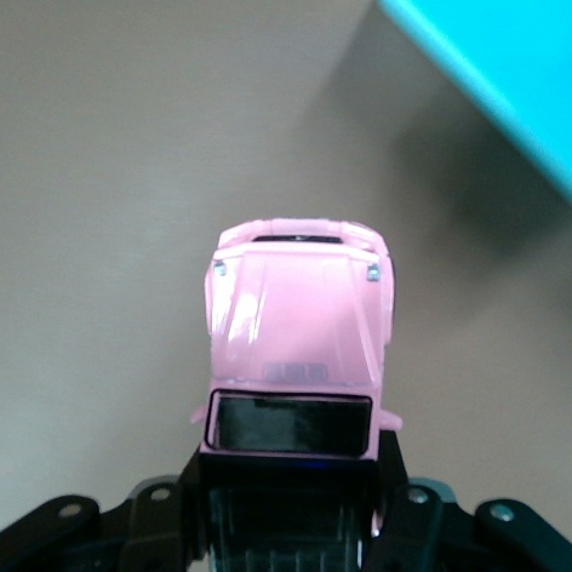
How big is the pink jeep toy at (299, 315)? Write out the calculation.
Actual size ≈ 6.6 cm
Endpoints: (295, 455), (302, 219)
Apparent size = √((302 − 295)² + (455 − 219)²) = 236 px
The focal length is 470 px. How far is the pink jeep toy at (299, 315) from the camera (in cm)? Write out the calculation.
Distance from the camera = focal length × actual size / apparent size = 470 × 6.6 / 236 = 13.1 cm
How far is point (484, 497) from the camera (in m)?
0.351
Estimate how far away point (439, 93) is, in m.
0.247
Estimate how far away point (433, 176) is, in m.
0.263
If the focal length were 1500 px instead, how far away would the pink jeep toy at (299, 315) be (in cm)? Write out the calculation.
Distance from the camera = focal length × actual size / apparent size = 1500 × 6.6 / 236 = 41.9 cm
